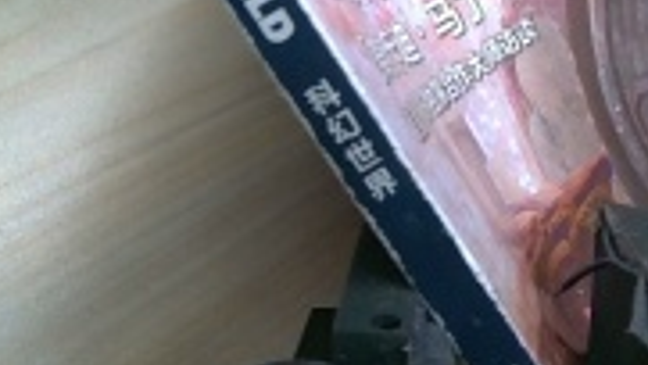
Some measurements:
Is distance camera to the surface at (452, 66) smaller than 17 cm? Yes.
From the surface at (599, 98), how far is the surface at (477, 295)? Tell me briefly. 6.5 cm or so.
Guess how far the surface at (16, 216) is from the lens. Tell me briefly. The camera is 15.9 cm from the surface at (16, 216).
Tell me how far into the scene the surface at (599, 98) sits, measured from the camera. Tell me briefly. I'd say 13.1 cm.
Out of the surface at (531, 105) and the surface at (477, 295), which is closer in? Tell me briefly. The closer one is the surface at (477, 295).
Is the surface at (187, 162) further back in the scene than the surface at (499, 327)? Yes.
